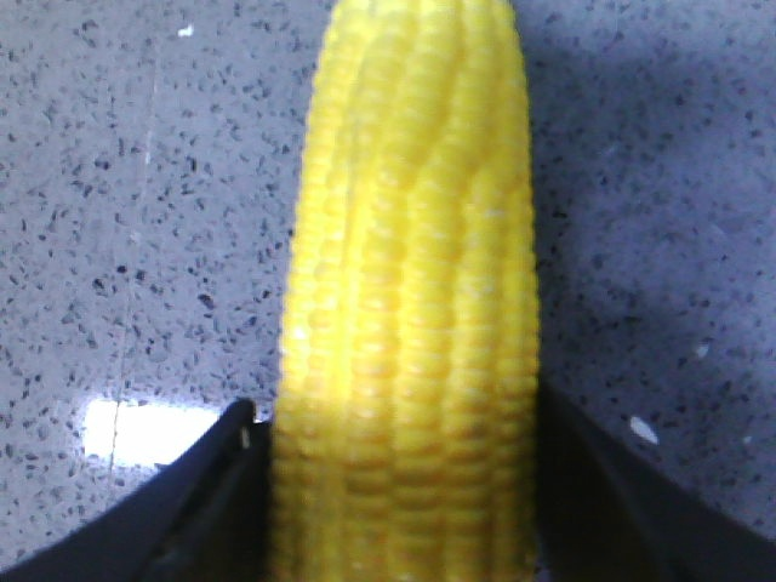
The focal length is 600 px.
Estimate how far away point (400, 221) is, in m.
0.097
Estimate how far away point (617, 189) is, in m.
0.143
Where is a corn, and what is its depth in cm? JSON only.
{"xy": [403, 429], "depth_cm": 8.7}
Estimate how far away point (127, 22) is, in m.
0.152
